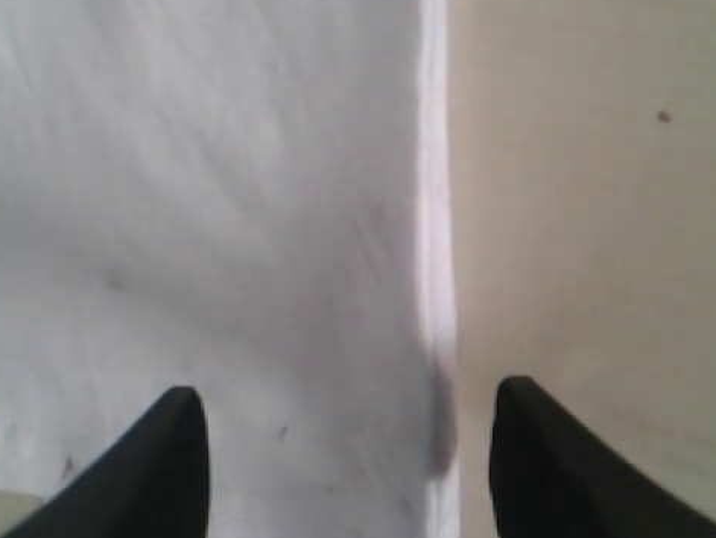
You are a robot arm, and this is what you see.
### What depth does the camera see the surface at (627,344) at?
12.0 centimetres

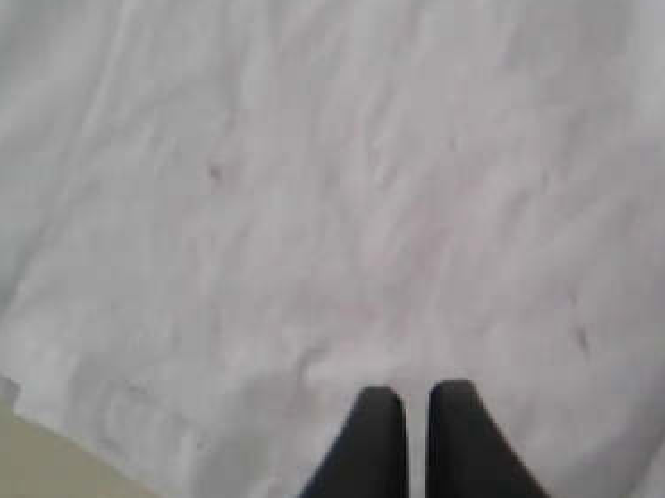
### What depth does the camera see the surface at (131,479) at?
28.1 centimetres

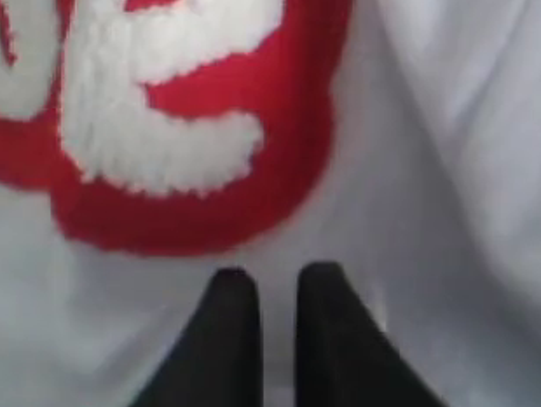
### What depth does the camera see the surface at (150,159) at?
14.5 centimetres

